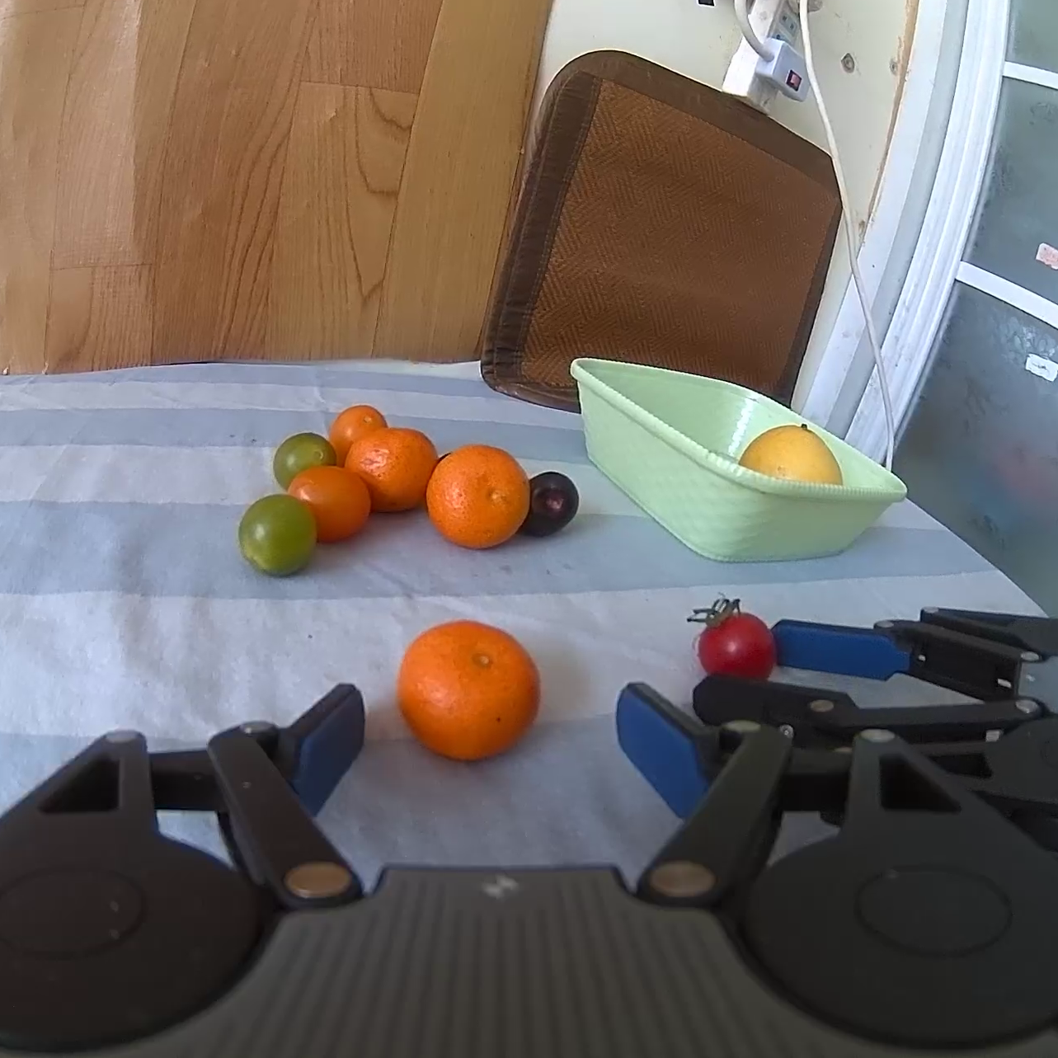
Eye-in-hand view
From the camera's view, which of the two is not the rightmost: the orange fruit at 467,684 or the red fruit at 738,642?
The orange fruit
To move the view from the orange fruit at 467,684 over to the red fruit at 738,642, should the frame pan left or right?
Right
